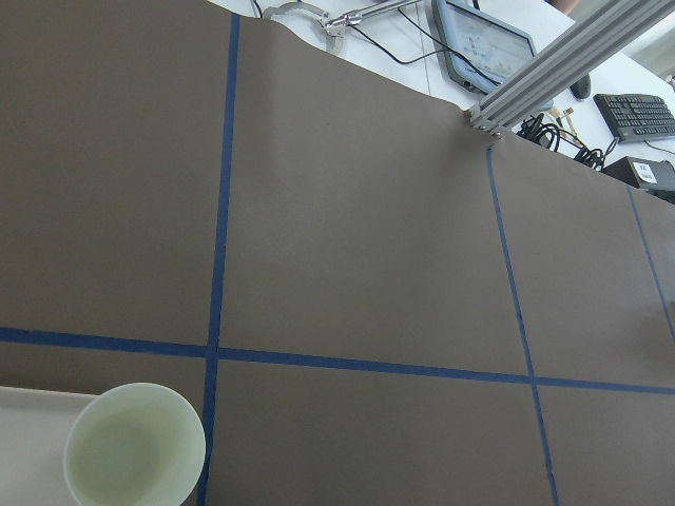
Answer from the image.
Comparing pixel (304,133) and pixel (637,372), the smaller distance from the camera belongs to pixel (304,133).
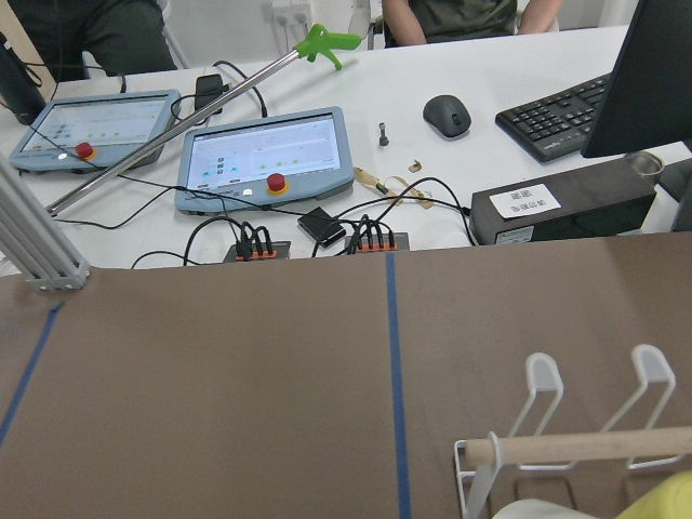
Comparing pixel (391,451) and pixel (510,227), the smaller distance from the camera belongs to pixel (391,451).
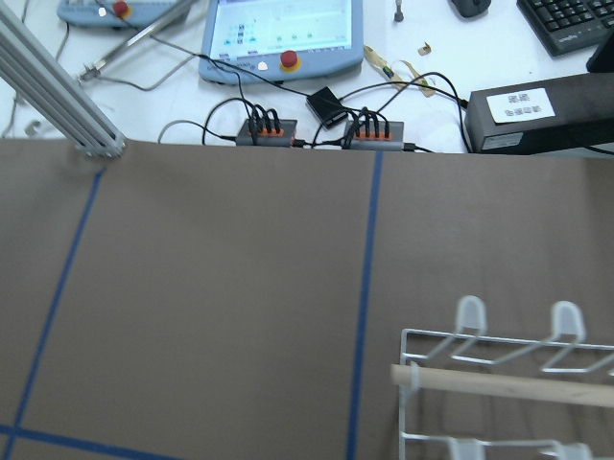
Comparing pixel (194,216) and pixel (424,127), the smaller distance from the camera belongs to pixel (194,216).
